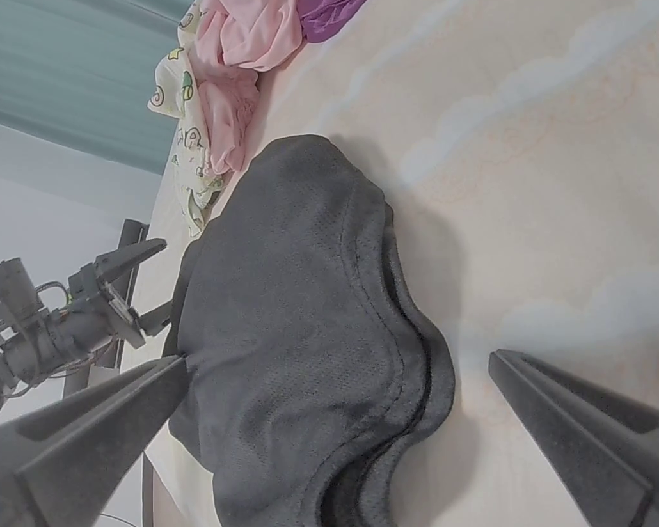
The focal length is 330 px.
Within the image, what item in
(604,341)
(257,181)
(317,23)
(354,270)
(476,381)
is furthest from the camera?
(317,23)

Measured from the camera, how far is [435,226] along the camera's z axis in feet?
0.40

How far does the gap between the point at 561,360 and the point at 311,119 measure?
211 millimetres

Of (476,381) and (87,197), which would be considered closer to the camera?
(476,381)

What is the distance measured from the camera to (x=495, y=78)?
10.3 cm

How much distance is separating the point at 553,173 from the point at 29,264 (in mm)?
3133

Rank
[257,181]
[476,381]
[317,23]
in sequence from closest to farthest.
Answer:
[476,381] < [257,181] < [317,23]

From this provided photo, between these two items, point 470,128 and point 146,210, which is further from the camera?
point 146,210

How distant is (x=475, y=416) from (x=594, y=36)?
125mm

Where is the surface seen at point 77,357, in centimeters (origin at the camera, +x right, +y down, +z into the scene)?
(-25.4, 10.6, 29.1)

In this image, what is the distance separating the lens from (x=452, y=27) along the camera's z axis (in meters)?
0.12

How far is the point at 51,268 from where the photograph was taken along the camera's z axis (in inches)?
86.39

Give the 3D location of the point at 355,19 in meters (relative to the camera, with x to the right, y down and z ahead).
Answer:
(0.019, -0.175, 0.199)

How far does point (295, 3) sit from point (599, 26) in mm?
260

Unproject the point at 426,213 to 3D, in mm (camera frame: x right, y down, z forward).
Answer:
(38, -18, 126)

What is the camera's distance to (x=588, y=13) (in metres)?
0.07

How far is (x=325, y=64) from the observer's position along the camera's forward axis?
22.5 cm

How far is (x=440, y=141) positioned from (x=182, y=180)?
37.9 cm

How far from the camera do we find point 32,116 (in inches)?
72.79

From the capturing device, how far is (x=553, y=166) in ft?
0.28

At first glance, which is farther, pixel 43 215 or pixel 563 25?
pixel 43 215

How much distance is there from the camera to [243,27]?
0.26 meters

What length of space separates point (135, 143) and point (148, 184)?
1.376 feet
